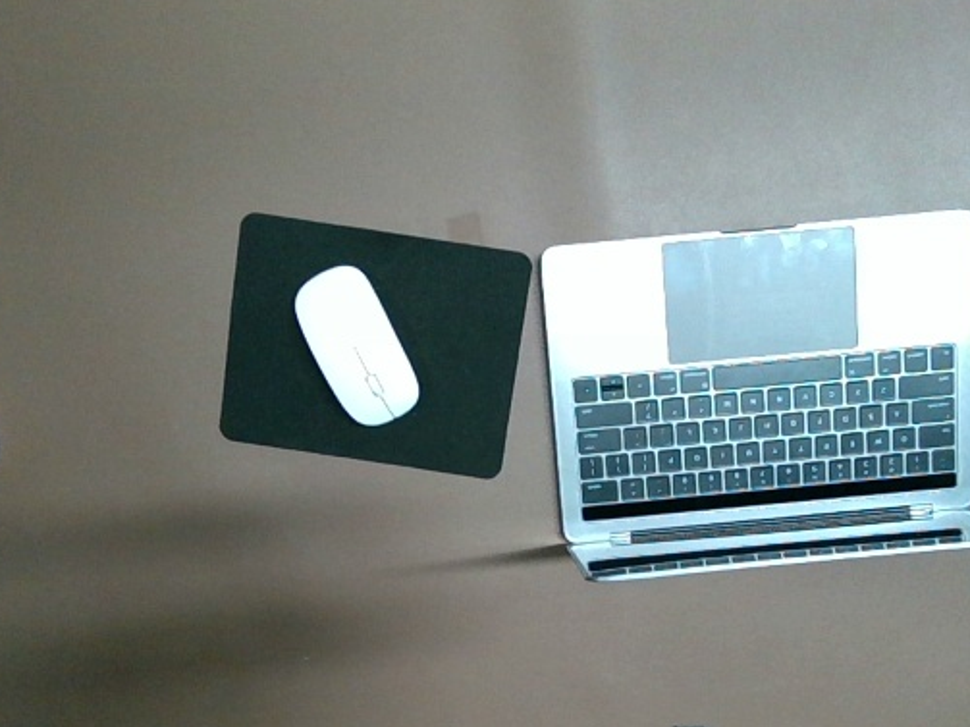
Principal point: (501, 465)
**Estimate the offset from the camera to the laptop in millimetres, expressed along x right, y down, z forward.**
(185, -54, 528)

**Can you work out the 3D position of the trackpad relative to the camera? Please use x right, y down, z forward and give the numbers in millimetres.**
(179, -119, 519)

